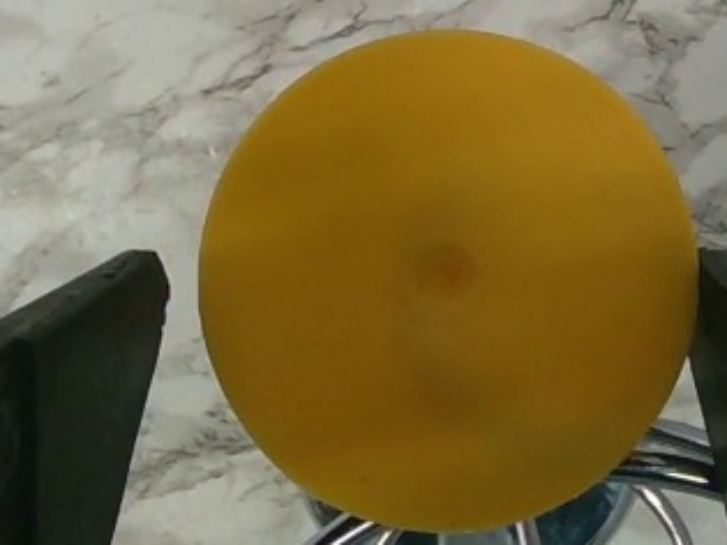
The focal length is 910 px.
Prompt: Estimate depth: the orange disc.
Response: 13.3 cm

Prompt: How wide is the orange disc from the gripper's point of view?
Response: 7.2 cm

